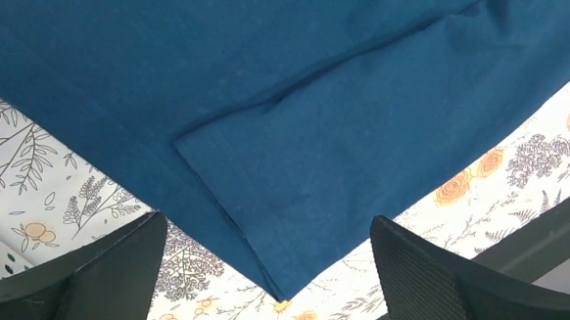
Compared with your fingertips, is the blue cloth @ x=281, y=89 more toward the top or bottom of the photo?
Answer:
Top.
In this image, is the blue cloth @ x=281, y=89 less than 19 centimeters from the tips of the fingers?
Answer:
Yep.
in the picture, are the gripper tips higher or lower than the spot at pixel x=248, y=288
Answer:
Higher.
